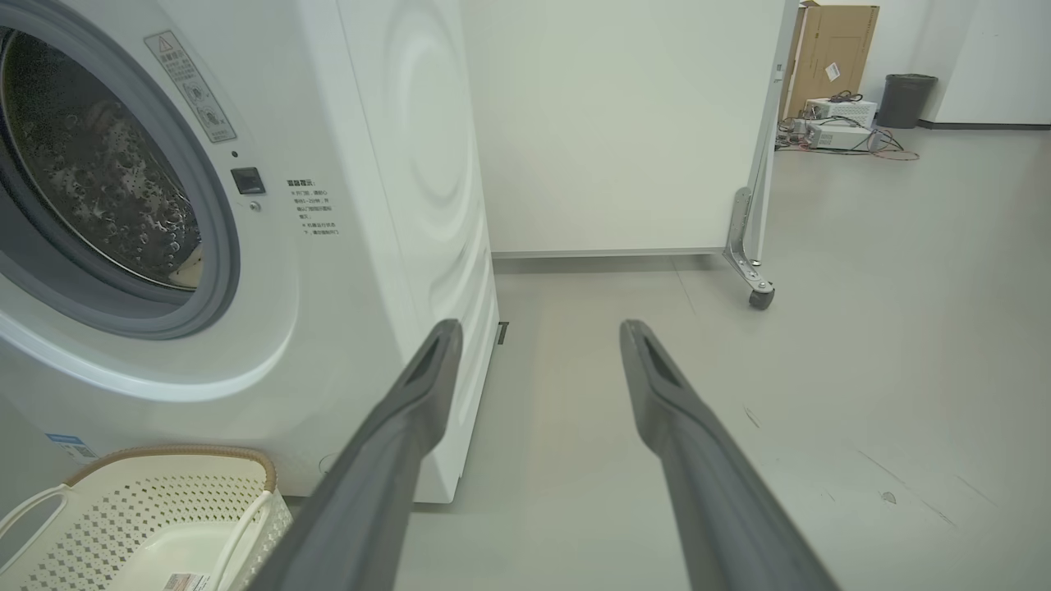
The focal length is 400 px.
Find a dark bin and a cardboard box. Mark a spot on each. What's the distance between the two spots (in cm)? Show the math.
Dark bin: at (907, 98), depth ≈ 218.8 cm
Cardboard box: at (828, 53), depth ≈ 231.5 cm
Gap in the image plane ≈ 49.6 cm
Depth gap = 231.5 − 218.8 = 12.7 cm
Total distance = √(gap in the image plane² + depth gap²) = √(49.6² + 12.7²) = 51.2 cm
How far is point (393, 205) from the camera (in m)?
0.38
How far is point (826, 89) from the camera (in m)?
2.43
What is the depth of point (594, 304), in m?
1.00
